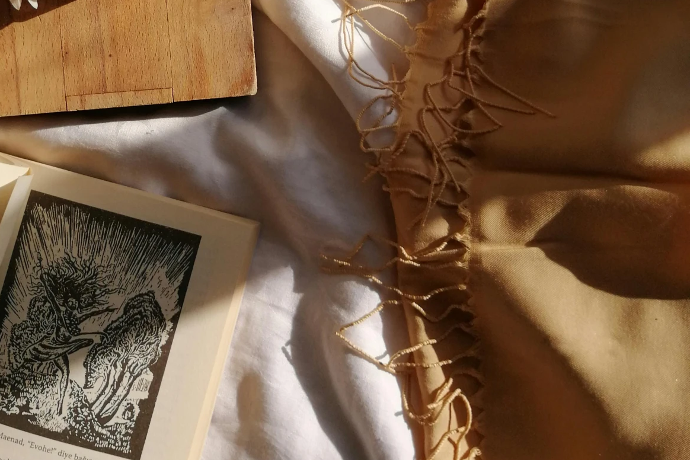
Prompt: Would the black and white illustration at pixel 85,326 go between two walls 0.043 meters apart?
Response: no

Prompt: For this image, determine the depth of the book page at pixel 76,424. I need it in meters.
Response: 0.574 meters

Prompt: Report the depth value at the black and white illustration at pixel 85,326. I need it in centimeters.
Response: 58.0 centimeters

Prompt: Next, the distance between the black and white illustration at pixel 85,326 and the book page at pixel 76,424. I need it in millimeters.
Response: 39 millimeters

